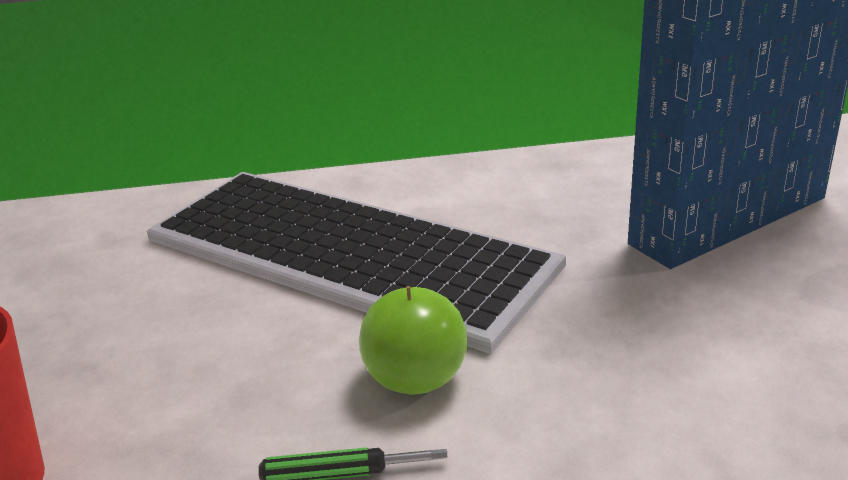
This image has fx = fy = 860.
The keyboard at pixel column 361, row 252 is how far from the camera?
723 millimetres

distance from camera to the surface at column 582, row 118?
3035 millimetres

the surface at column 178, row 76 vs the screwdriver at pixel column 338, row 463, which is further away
the surface at column 178, row 76

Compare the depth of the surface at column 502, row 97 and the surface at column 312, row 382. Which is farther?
the surface at column 502, row 97

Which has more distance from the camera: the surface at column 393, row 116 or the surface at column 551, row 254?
the surface at column 393, row 116

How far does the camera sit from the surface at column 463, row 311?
643 millimetres

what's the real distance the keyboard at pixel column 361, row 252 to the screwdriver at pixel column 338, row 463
236 millimetres

